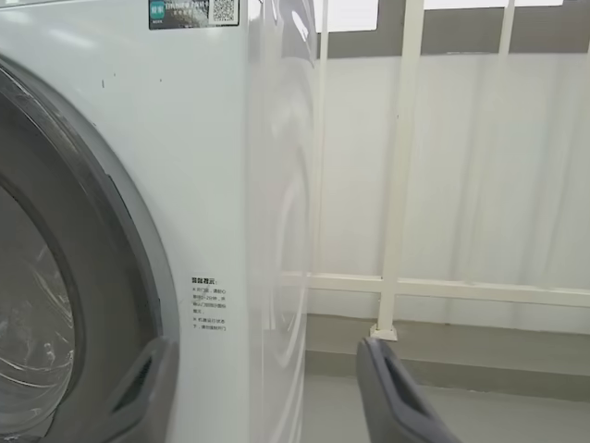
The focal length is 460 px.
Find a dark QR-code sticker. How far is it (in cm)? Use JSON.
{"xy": [184, 7], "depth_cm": 30.5}
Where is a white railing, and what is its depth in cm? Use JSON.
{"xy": [389, 285], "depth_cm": 112.1}
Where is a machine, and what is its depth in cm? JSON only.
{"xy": [7, 116], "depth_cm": 31.7}
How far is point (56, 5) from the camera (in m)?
0.325
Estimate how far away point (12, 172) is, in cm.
34.6
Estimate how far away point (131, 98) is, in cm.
33.1
